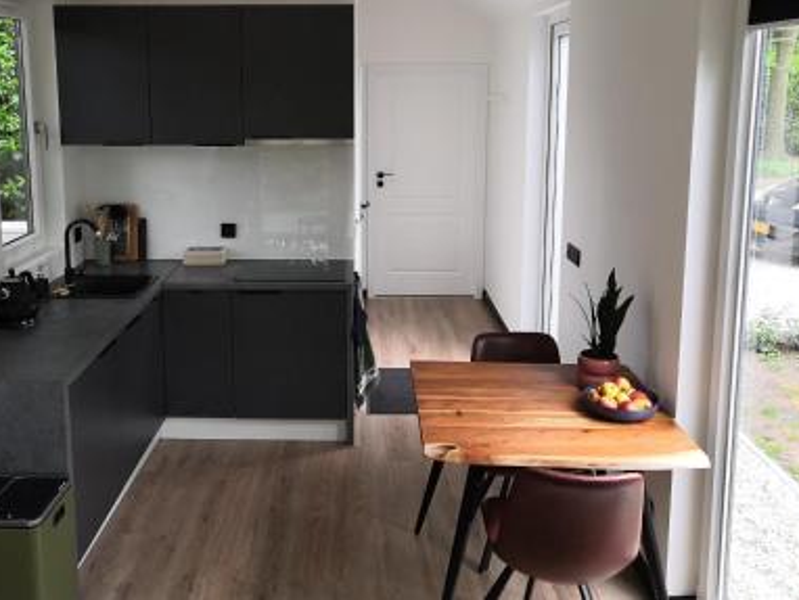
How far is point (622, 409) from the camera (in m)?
2.73
